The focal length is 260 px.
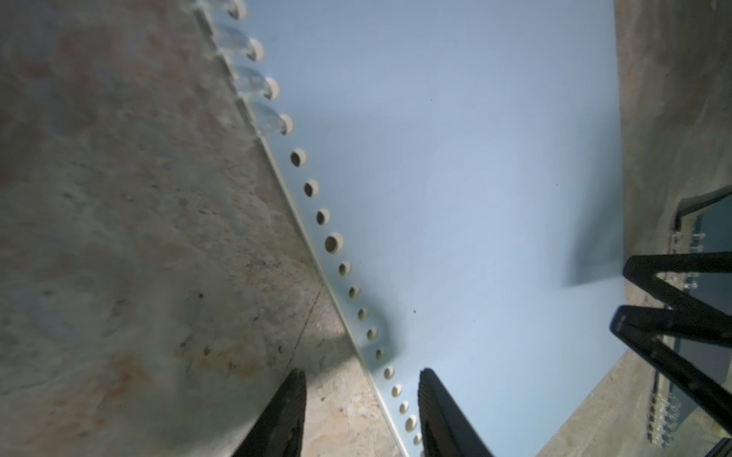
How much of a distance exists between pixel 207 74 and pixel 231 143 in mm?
18

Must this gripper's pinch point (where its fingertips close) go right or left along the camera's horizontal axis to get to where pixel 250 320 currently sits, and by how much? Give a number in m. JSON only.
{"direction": "left", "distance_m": 0.038}

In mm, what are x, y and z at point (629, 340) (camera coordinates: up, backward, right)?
(-51, -129, 135)

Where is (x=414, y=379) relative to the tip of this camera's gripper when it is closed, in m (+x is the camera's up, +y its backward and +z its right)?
(-0.013, -0.022, 0.024)

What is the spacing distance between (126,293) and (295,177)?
0.057m

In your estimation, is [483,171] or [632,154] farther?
[632,154]

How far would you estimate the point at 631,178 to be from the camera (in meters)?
0.165

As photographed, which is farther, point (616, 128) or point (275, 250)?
point (616, 128)

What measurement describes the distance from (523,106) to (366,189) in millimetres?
86

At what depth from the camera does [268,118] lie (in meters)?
0.080

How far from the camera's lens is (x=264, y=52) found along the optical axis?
76mm

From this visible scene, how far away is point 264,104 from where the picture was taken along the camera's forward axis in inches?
3.10

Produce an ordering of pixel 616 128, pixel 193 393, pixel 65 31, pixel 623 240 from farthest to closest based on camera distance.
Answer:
pixel 623 240
pixel 616 128
pixel 193 393
pixel 65 31

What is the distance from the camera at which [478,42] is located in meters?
0.103

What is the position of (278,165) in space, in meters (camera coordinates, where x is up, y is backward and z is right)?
(0.020, -0.083, -0.027)

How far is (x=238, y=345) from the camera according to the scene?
8.7 centimetres

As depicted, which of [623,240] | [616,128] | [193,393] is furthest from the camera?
[623,240]

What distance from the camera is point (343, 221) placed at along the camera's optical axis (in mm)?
94

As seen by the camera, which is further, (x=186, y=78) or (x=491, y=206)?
(x=491, y=206)

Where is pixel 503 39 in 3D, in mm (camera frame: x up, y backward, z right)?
(76, -108, 59)

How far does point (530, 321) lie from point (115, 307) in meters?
0.182

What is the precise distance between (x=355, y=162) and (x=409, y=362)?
85 mm

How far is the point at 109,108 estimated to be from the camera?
6.7 centimetres

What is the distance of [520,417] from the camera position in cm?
15.5

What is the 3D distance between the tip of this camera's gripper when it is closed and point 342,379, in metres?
0.013

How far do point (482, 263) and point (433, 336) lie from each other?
40 millimetres

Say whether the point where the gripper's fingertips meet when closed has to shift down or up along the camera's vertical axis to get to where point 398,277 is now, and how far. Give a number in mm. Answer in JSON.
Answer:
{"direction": "up", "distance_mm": 33}
